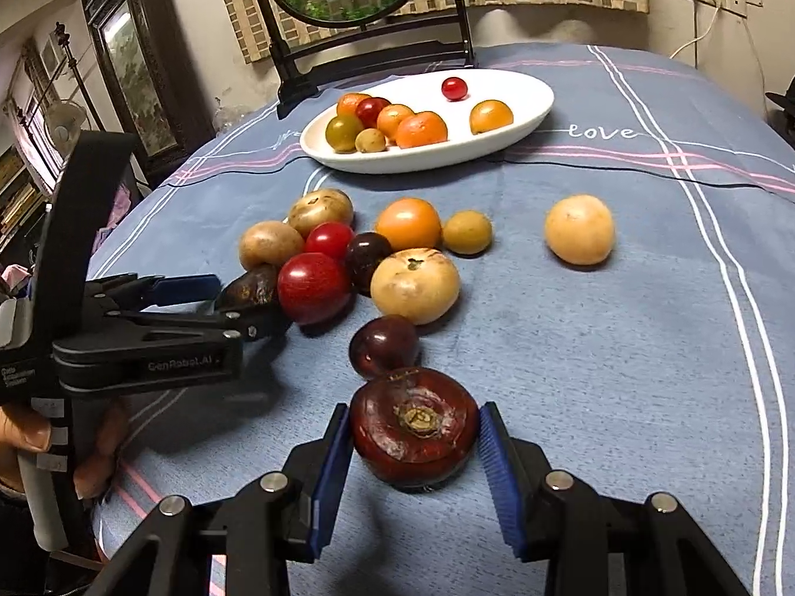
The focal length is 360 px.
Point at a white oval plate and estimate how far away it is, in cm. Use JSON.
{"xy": [529, 98], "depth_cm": 30.8}
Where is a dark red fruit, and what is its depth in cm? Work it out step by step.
Location: (415, 421)
Edges: (353, 439), (477, 414)
Size in pixels = √((477 − 353)² + (439 − 414)²) = 126 px
True size ≈ 4.0 cm
Depth = focal length × true size / size in pixels = 360 × 4.0 / 126 = 11.4 cm
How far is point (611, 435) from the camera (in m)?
0.121
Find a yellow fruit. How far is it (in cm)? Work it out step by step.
Location: (467, 233)
Edges: (442, 232), (492, 232)
Size in pixels = 492 − 442 = 50 px
True size ≈ 2.8 cm
Depth = focal length × true size / size in pixels = 360 × 2.8 / 50 = 20.2 cm
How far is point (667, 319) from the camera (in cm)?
14.5
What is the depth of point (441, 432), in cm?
10.8
